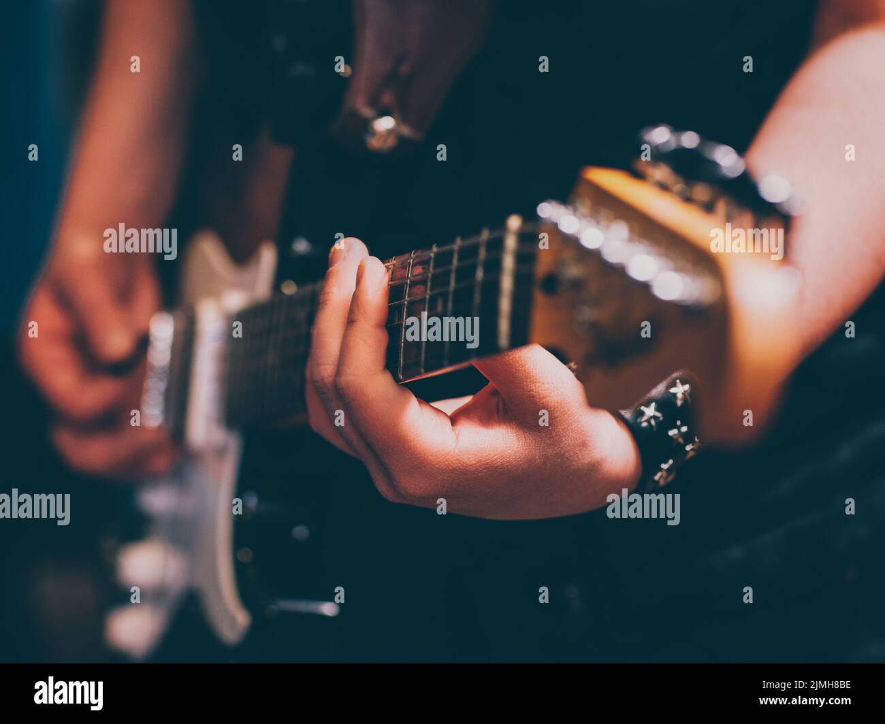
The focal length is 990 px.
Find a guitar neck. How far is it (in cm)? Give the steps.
Location: (419, 320)
Edges: (223, 384), (531, 273)
Size in the image = sqrt((531 - 223)^2 + (384 - 273)^2) = 327 px
Actual size ≈ 17.0 cm
Distance = focal length * actual size / size in the image = 990 * 17.0 / 327 = 51.5 cm
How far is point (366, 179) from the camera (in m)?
0.661
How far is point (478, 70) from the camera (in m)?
0.647
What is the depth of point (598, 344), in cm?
48.7
